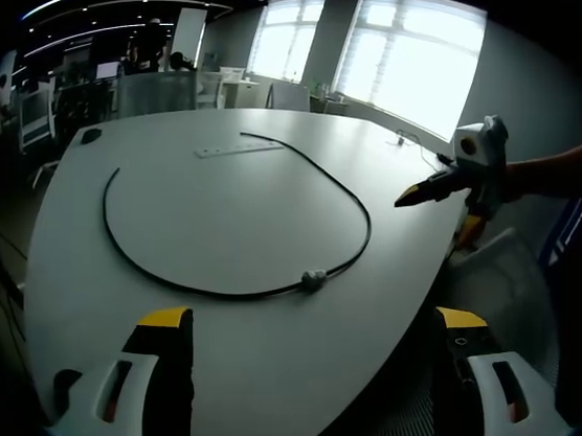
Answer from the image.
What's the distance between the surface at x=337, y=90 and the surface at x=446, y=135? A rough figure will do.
Going straight from the surface at x=337, y=90 to the surface at x=446, y=135 covers 1.7 m.
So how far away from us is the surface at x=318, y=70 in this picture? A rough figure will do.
From where the picture was taken, the surface at x=318, y=70 is about 2.9 m away.
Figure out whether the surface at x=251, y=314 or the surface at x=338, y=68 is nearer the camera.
Of the surface at x=338, y=68 and the surface at x=251, y=314, the lower depth value goes to the surface at x=251, y=314.
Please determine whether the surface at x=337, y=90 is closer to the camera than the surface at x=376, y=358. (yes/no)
no
